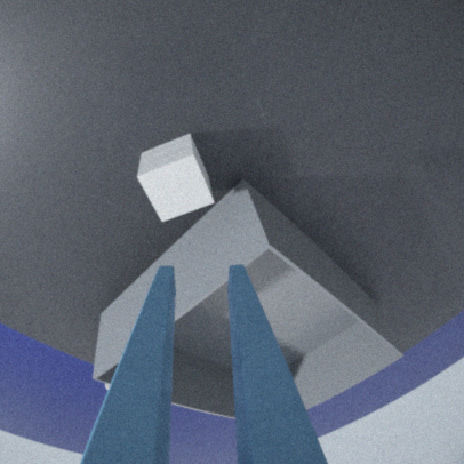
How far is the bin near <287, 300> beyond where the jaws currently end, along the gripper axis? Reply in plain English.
Depth-wise, along the approach, the bin near <287, 300> lies in front of the fingers by 11.4 centimetres.
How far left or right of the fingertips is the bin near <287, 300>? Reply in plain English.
The left/right displacement of the bin near <287, 300> relative to the tool tip is 9.0 centimetres to the right.
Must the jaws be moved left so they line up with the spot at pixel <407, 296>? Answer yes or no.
no
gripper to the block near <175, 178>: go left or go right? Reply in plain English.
The block near <175, 178> is positioned to the gripper's left.
